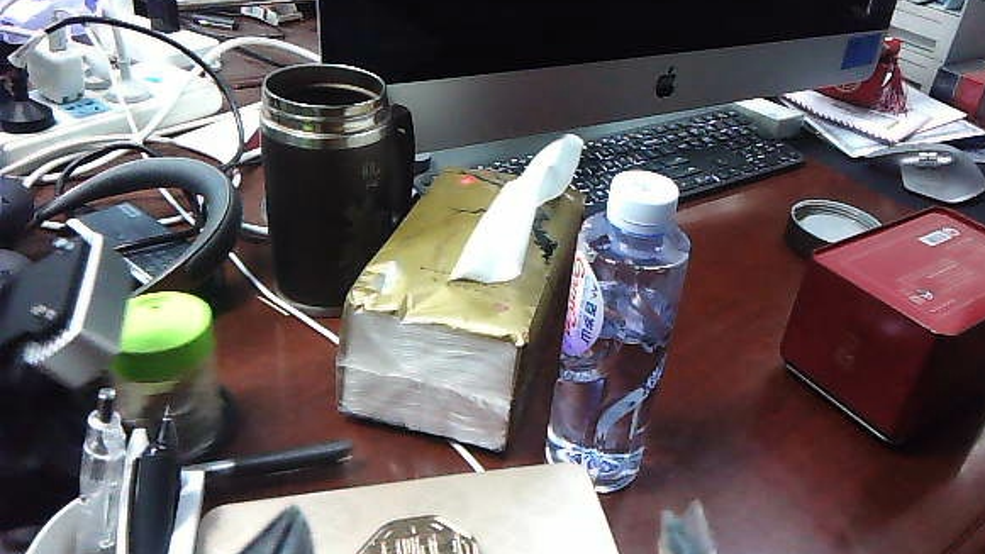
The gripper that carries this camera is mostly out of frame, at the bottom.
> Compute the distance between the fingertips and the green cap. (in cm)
34.4
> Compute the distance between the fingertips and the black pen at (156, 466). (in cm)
22.2
